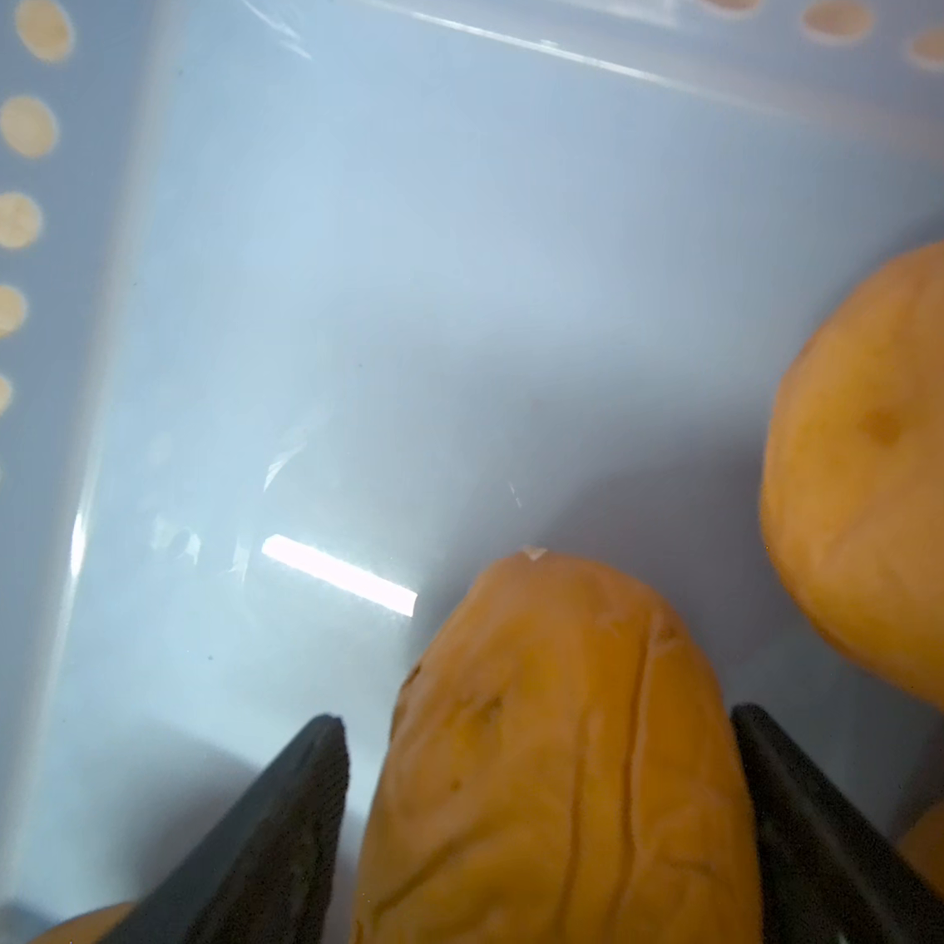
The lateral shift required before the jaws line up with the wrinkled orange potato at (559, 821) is 0.2 centimetres right.
